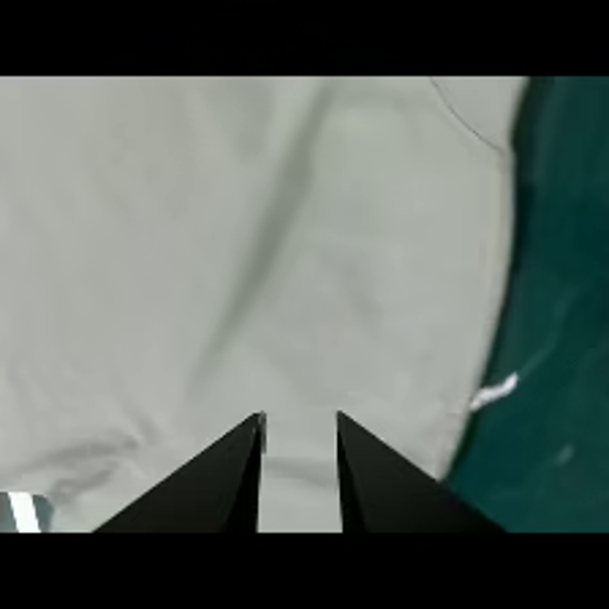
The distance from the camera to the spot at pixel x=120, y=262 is 34 centimeters.
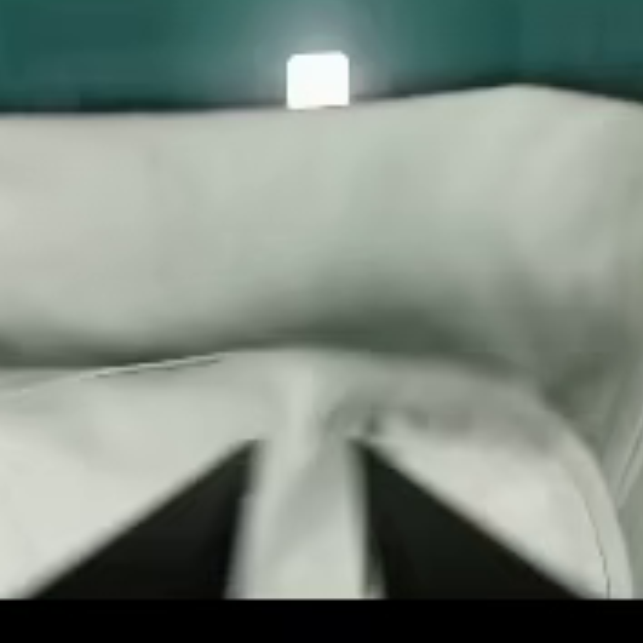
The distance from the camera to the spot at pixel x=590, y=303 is 21 centimeters.
